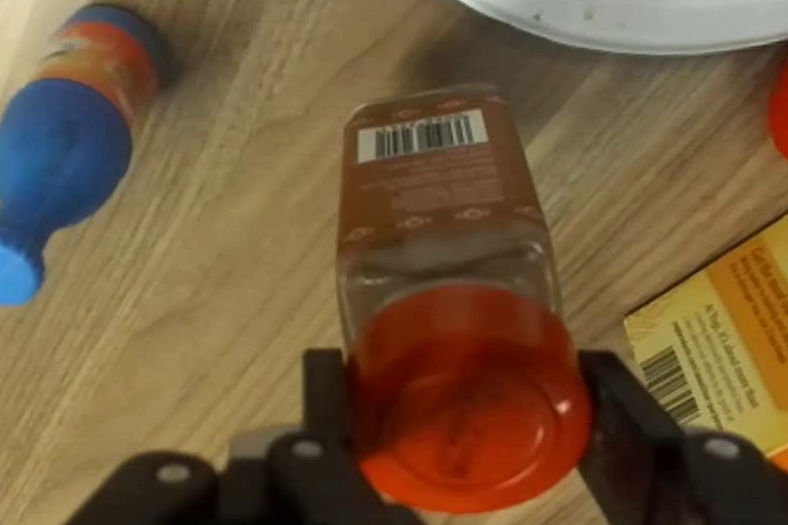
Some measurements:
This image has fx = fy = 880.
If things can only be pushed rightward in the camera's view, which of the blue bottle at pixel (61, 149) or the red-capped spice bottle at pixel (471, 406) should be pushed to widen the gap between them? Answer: the red-capped spice bottle
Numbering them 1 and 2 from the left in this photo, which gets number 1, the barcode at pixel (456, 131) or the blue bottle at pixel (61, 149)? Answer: the blue bottle
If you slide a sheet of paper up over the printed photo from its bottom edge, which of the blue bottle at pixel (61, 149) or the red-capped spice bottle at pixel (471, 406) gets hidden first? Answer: the red-capped spice bottle
